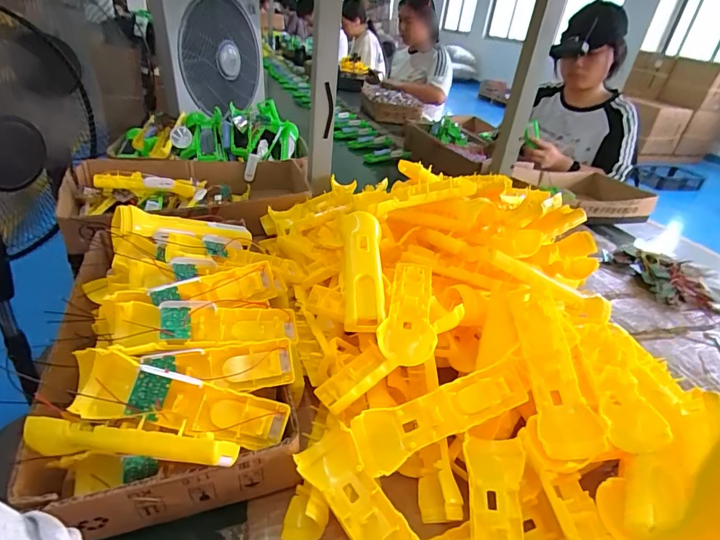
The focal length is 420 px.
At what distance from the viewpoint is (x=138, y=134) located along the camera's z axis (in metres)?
0.96

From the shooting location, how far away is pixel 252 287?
45.9cm

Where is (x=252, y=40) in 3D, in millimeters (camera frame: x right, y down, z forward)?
(-301, -640, 1188)

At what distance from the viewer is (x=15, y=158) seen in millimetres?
682

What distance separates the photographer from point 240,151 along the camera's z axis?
0.91 meters

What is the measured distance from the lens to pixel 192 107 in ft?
3.62

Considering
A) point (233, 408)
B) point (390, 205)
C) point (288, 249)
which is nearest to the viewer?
point (233, 408)

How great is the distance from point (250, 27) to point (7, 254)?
822 millimetres

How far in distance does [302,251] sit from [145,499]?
1.207 ft

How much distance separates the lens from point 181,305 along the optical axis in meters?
0.39

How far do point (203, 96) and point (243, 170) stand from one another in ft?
1.45

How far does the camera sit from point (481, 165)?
1145mm

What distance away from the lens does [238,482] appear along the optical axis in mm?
347

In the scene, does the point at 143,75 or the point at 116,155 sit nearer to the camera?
the point at 116,155

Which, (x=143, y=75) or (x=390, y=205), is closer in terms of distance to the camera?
(x=390, y=205)

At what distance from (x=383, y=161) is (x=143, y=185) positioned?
29.57 inches

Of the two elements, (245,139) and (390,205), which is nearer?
(390,205)

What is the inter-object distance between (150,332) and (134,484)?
4.83 inches

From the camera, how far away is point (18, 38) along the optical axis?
71.7 cm

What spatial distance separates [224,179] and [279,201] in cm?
23.3

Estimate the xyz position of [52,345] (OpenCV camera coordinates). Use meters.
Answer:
(-0.701, 0.172, 0.963)

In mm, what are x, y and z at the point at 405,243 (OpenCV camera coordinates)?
(60, -35, 565)

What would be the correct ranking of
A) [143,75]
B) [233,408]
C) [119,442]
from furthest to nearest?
[143,75] > [233,408] > [119,442]
